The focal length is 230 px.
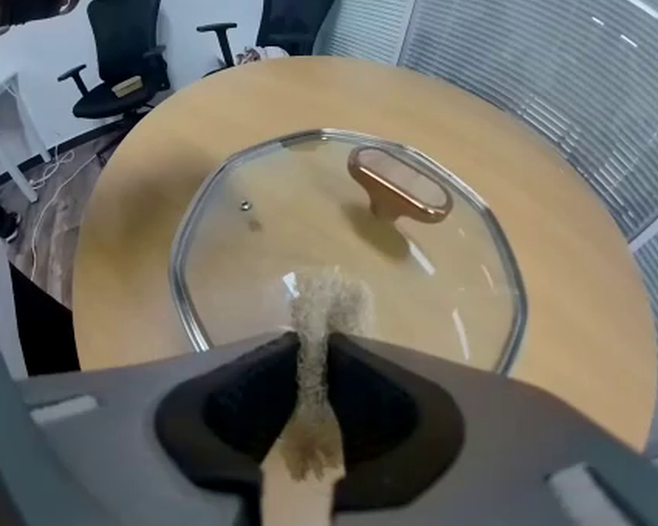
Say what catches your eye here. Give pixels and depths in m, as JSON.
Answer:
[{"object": "handle", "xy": [401, 184], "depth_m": 0.135}, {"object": "lid", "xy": [271, 228], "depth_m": 0.189}]

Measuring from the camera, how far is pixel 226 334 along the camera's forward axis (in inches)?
5.67

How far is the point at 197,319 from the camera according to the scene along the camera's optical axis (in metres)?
0.143

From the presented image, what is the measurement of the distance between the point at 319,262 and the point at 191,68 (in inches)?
81.35

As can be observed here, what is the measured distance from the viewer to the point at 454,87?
56.0 cm

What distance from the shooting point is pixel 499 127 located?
0.441 m

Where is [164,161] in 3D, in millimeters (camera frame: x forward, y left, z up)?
(207, 182, 105)

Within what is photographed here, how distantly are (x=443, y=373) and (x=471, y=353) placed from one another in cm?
11.9

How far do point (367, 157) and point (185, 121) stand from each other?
276mm

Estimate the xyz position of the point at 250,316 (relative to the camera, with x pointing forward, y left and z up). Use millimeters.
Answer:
(153, 52, -37)

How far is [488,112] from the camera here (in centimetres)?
49.7

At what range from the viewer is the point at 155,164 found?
20.2 centimetres

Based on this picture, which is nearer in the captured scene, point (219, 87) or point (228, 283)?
point (228, 283)

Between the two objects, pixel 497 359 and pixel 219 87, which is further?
pixel 219 87

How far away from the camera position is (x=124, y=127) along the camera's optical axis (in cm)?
121.3

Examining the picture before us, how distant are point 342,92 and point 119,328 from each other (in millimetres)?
471

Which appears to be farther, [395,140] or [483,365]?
[395,140]

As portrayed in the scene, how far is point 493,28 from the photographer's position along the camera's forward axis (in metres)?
0.434
